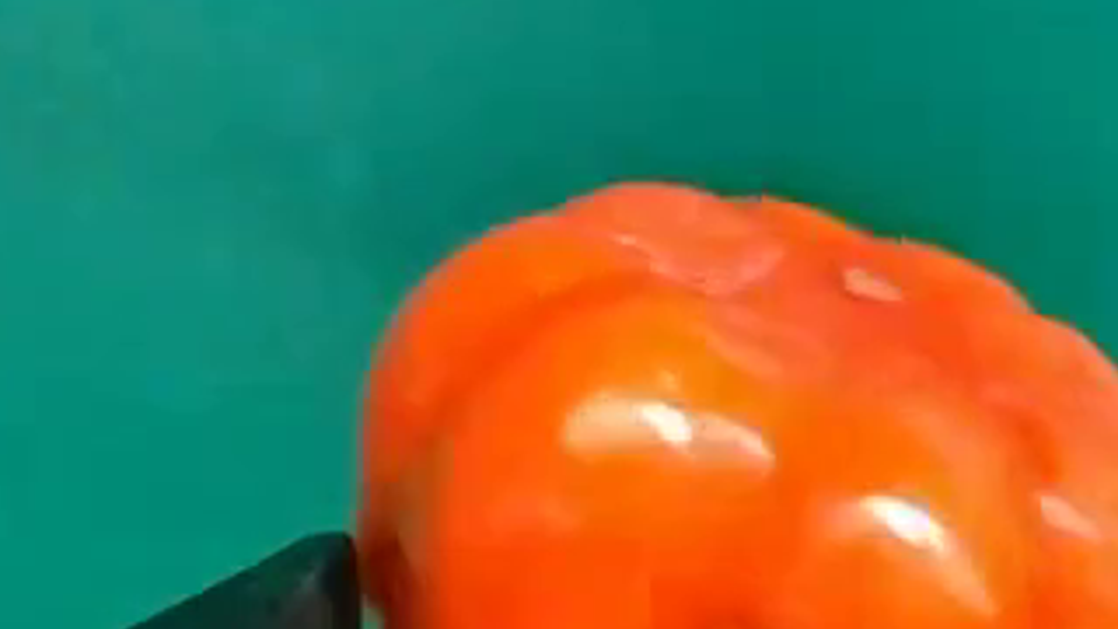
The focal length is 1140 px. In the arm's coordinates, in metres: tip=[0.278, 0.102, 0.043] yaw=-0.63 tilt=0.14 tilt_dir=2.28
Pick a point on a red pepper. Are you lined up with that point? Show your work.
Red pepper: pixel (773, 613)
Spot straight below the gripper: (769, 582)
Offset right in the image ~ 0.001 m
Offset up in the image ~ 0.008 m (measured in the arm's xy plane; from this camera angle, the point appears below the landing spot)
Image right, in the arm's axes = (cos(yaw), sin(yaw)) = (cos(-0.63), sin(-0.63)) = (0.808, -0.589)
Image up, in the arm's axes = (-sin(yaw), cos(yaw)) = (0.589, 0.808)
Move = offset right * image right + offset up * image up = 0.001 * (0.808, -0.589) + 0.008 * (0.589, 0.808) = (0.006, 0.006) m
Target = tip + move = (0.278, 0.102) + (0.006, 0.006) = (0.284, 0.108) m
Distance to move = sqrt(0.006**2 + 0.006**2) = 0.008 m
Lined up (within 0.02 m)? 0.008 < 0.02, so yes
